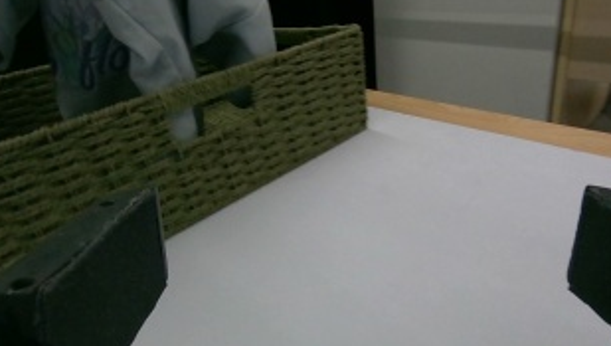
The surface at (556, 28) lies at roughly 128.8 centimeters from the camera.
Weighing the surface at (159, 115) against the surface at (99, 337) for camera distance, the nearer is the surface at (99, 337).
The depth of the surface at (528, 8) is 131.7 centimeters.
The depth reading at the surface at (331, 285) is 29.2 centimeters.
